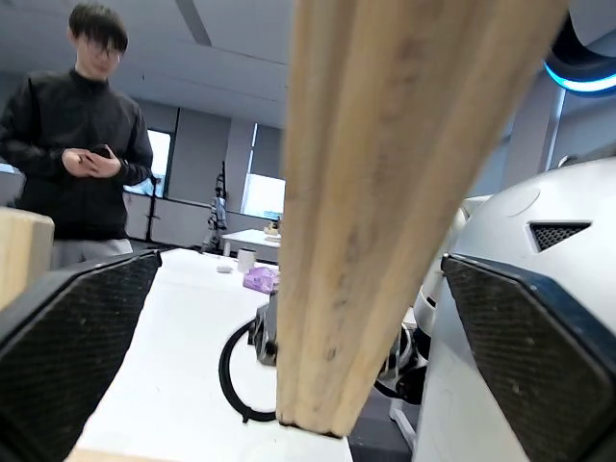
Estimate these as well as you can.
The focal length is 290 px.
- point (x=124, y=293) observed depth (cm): 8.1
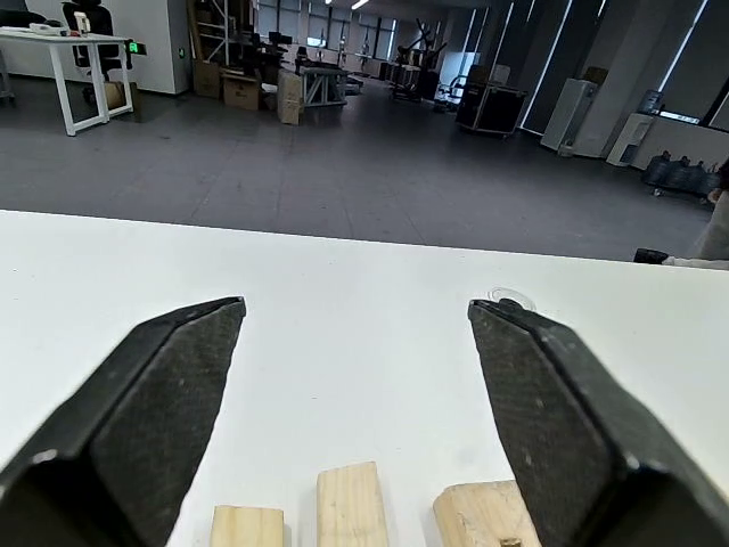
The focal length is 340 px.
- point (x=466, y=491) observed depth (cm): 19.9
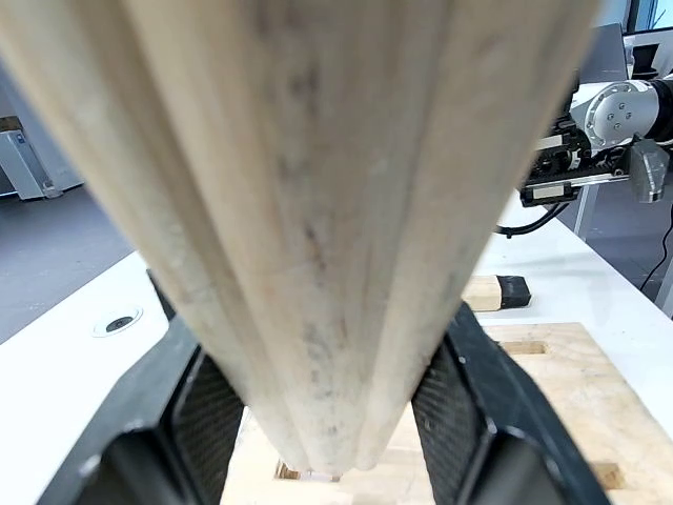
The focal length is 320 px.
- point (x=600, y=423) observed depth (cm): 18.6
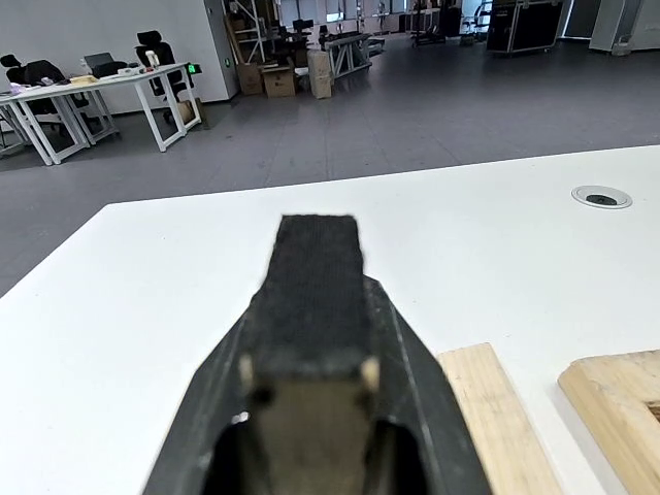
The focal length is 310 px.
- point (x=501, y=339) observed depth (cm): 24.1
